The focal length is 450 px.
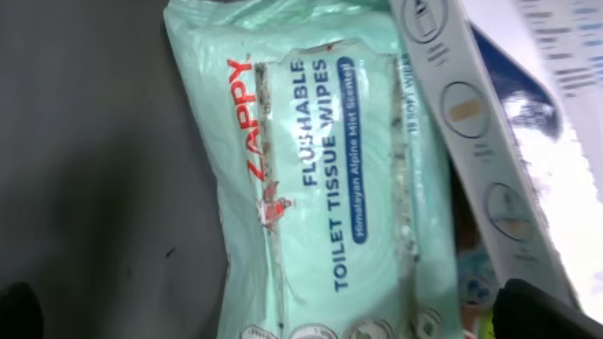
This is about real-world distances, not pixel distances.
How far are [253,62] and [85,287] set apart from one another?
96 mm

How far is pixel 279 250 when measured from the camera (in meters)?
0.12

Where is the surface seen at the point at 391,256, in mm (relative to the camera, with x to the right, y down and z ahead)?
(25, 24, 129)

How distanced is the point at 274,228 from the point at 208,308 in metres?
0.05

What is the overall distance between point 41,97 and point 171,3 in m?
0.05

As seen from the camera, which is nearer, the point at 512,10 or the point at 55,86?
the point at 512,10

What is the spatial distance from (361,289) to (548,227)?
0.164ft

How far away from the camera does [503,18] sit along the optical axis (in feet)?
0.37

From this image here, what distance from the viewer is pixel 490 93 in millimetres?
109

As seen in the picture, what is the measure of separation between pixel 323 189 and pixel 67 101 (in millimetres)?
86

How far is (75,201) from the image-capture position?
0.467 ft

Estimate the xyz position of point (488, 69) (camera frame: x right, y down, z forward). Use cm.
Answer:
(4.5, -2.4, 10.9)

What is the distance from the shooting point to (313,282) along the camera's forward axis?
126 mm

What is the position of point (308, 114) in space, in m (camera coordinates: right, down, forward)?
(0.002, -0.015, 0.120)

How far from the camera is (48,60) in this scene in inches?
5.25

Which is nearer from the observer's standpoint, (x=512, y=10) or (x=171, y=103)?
(x=512, y=10)

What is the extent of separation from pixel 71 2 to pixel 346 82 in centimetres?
9.0

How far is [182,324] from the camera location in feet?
0.51

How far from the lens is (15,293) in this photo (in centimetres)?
8.4

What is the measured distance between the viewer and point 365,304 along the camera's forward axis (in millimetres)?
129

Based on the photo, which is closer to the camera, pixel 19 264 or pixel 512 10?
pixel 512 10
